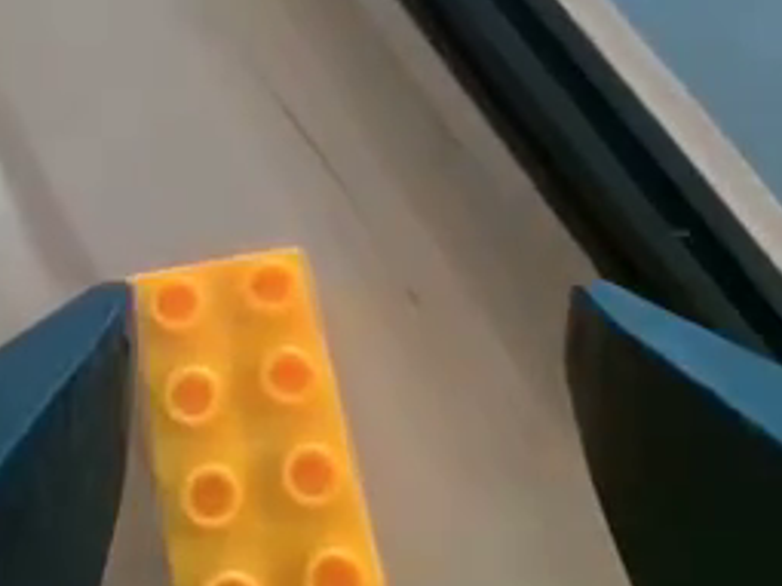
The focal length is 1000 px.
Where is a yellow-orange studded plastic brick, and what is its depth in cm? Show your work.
Position in the image: (271, 550)
Edges: (155, 477), (348, 438)
Span in pixels = √((348 − 155)² + (477 − 438)²) = 197 px
Physical span ≈ 3.1 cm
Depth = focal length × physical span / span in pixels = 1000 × 3.1 / 197 = 15.7 cm
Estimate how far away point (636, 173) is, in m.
0.20
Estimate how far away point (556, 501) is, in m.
0.18
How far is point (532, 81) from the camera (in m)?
0.21
